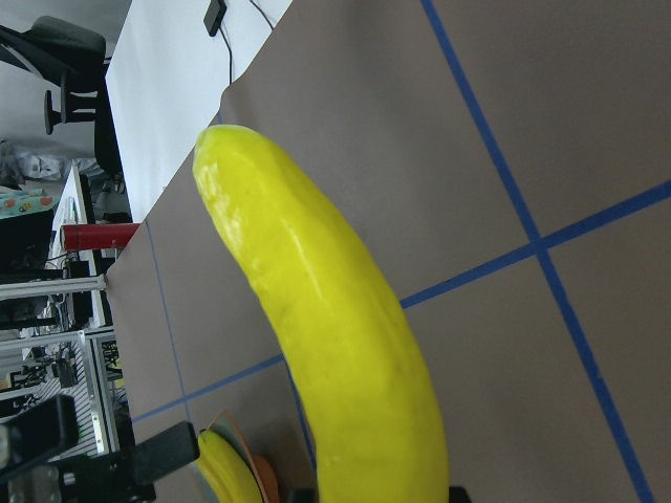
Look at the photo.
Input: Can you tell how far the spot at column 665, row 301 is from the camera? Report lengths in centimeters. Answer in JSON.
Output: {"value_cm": 31.6}
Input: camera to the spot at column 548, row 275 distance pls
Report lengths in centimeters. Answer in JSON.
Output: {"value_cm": 37.5}
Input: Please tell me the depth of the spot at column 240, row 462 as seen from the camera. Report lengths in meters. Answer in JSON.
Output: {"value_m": 0.688}
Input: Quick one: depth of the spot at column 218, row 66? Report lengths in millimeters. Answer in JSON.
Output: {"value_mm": 977}
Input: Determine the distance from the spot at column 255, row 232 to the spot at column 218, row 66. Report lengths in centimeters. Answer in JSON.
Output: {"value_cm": 91.3}
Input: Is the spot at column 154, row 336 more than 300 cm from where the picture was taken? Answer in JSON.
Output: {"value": false}
